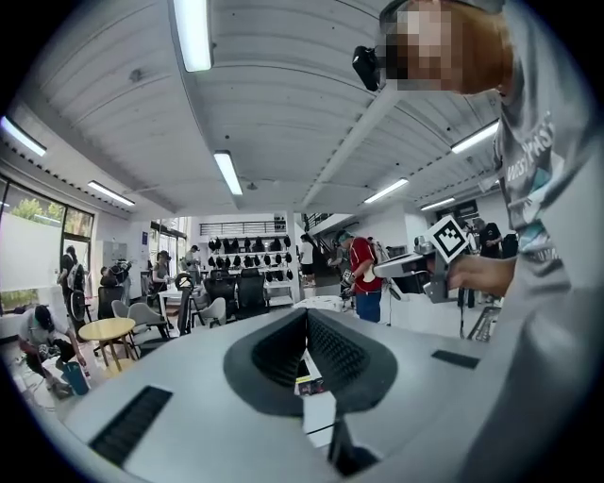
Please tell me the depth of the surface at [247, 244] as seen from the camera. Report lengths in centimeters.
about 325 centimetres
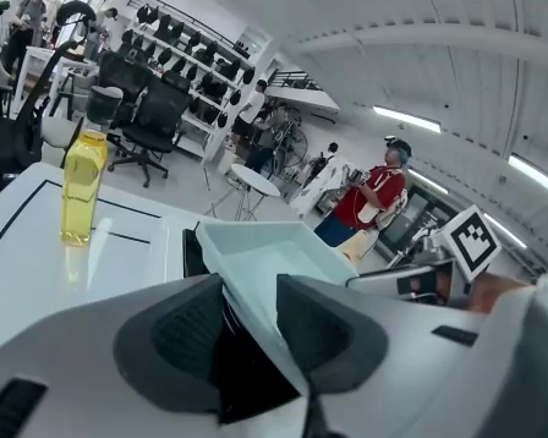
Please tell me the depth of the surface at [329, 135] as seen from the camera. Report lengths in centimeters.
about 510 centimetres
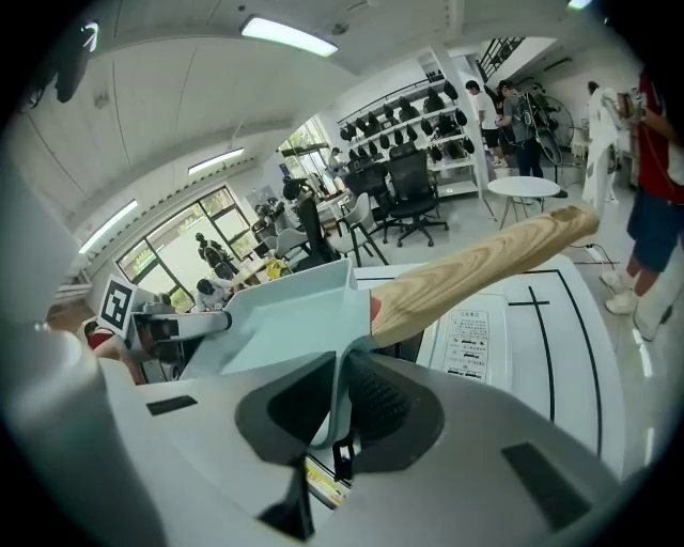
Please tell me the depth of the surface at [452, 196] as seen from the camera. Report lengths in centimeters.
about 244 centimetres
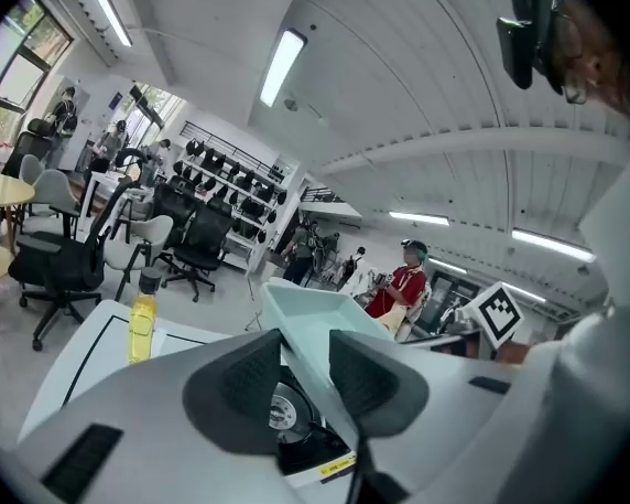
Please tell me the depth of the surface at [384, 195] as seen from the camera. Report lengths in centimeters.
about 357 centimetres
